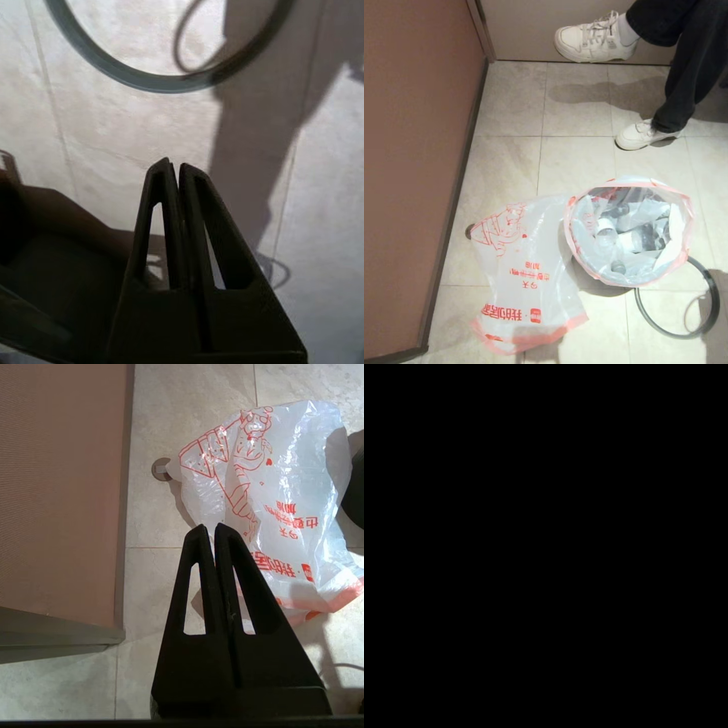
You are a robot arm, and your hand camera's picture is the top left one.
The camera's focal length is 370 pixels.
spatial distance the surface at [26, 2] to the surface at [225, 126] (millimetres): 266
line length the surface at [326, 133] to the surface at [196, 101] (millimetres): 151
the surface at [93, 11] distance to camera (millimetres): 400
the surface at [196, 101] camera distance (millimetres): 441
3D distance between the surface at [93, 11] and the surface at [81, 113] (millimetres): 131
